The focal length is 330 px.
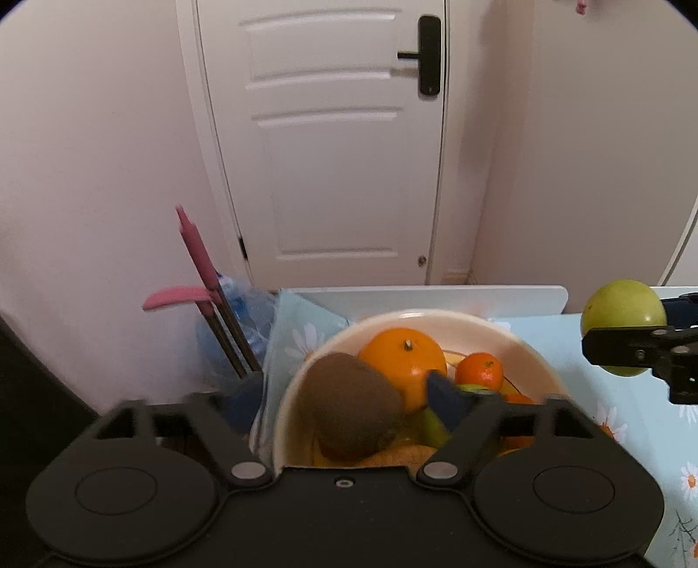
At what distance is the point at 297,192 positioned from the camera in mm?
1114

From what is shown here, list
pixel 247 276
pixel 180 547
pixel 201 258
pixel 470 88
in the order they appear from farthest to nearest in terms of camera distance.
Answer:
pixel 247 276, pixel 470 88, pixel 201 258, pixel 180 547

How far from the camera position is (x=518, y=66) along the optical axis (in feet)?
2.143

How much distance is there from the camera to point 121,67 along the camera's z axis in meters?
0.471

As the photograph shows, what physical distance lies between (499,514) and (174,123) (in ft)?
3.526

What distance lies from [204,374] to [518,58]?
1420 millimetres

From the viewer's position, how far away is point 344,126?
3.086ft

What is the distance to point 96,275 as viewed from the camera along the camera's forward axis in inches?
20.81

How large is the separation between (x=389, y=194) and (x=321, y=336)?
3.174 feet

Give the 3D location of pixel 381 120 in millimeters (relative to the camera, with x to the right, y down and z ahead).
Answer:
(117, -585, 924)

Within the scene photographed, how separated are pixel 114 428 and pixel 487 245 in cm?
125.4

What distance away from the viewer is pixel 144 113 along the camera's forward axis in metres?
0.617

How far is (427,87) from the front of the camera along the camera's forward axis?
2.692ft

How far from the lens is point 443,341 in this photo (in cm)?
25.2

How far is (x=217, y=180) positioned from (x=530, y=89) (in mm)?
1060

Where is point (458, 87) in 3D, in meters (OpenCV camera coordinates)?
(0.357, -0.680, 0.817)

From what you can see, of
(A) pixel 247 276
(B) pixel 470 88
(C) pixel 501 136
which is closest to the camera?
(B) pixel 470 88

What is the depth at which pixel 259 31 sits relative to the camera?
0.704 meters

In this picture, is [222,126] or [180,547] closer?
[180,547]

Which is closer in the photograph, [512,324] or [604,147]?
[512,324]

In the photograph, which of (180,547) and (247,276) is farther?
(247,276)

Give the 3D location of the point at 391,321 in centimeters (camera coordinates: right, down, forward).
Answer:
(3.6, 1.4, 25.0)
